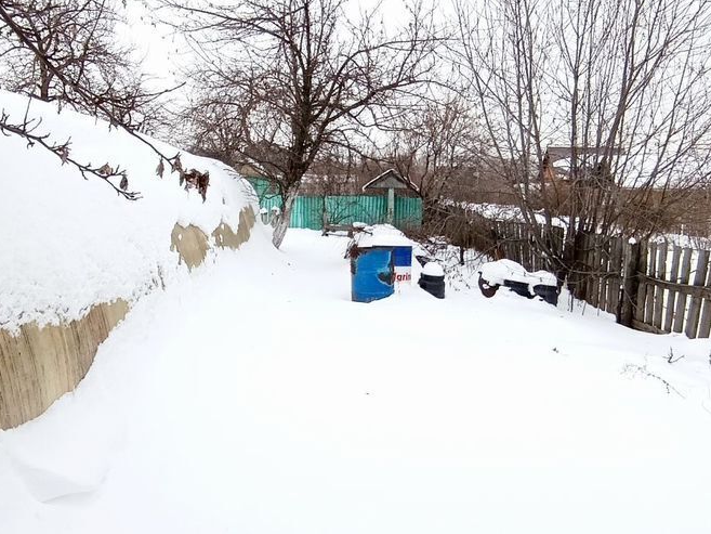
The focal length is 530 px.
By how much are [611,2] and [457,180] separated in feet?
20.3

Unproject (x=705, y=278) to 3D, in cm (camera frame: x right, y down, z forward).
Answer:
(381, 9, 671)

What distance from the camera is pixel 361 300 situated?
278 inches

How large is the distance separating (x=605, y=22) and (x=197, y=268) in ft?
21.2

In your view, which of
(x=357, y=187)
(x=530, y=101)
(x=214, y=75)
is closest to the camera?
(x=530, y=101)

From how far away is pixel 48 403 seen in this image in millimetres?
2372

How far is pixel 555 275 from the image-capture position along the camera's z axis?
8.13 meters

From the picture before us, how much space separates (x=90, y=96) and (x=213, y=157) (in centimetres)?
1016

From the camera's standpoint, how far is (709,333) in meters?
6.68

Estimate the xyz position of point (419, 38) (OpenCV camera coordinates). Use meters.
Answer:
(1.07, -4.25, 9.84)

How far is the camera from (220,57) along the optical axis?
10034 mm

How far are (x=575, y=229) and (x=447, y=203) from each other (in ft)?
16.6

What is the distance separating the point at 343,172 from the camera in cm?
1334

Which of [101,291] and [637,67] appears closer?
[101,291]

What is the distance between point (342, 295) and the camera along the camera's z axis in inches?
298

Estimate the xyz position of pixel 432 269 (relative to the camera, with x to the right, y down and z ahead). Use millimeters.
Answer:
(906, -1, 7154)

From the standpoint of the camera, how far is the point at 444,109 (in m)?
11.2

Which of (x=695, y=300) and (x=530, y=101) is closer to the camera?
(x=695, y=300)

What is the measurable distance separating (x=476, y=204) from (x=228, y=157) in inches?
216

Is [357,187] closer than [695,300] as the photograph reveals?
No

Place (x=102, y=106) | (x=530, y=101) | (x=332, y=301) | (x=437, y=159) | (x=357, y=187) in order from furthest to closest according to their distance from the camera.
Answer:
(x=357, y=187), (x=437, y=159), (x=530, y=101), (x=332, y=301), (x=102, y=106)

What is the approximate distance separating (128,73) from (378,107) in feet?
19.9

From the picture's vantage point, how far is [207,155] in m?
11.9
